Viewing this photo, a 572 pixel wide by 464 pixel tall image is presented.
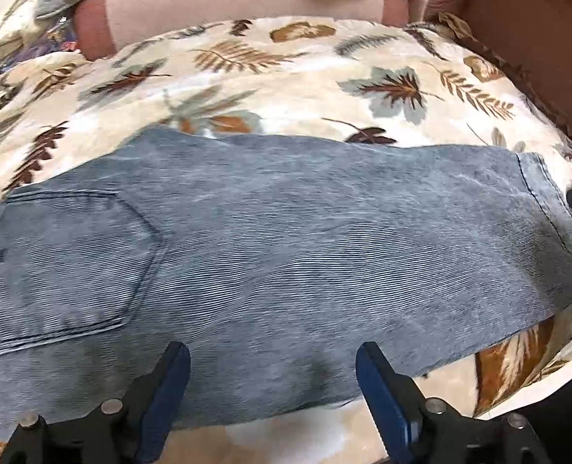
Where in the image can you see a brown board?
[567,55]

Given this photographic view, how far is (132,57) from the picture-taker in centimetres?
44.3

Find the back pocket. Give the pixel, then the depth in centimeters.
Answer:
(66, 266), 15.1 centimeters

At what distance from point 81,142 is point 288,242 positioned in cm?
28.2

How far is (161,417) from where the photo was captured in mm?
71

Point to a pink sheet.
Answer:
[222, 0]

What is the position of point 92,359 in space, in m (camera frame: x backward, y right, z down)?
(-0.130, -0.107, 0.067)

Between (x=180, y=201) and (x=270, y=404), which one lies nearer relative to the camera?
(x=270, y=404)

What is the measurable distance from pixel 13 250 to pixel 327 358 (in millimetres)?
211

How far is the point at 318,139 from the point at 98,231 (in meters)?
0.183

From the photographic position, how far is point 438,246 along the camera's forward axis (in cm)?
19.6

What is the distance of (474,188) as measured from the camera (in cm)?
23.2

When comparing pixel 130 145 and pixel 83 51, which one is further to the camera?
pixel 83 51

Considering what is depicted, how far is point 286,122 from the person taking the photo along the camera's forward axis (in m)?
0.298

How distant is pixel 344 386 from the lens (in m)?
0.145

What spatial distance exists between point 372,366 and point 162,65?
490mm

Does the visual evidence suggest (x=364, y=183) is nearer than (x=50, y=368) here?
No

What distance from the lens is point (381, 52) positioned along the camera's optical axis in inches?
17.44

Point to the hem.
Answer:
[556,222]

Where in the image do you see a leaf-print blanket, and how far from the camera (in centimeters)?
(272, 64), 38.2 centimeters

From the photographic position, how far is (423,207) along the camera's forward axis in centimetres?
21.5

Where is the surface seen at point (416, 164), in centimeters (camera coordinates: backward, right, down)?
(-24.4, 11.4, -6.1)
